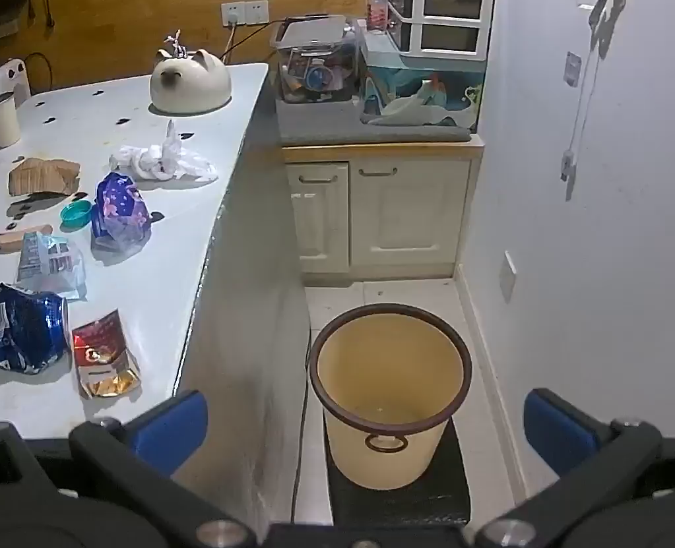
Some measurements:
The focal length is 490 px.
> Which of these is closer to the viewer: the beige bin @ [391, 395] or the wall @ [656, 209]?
the wall
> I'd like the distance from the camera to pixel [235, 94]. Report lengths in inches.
37.9 in
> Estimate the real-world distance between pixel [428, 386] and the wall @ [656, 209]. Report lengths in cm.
50.4 cm
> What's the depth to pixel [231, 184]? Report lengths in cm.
69.1 cm
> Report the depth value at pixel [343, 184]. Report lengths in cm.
136.3 cm
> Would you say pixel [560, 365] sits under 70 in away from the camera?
yes
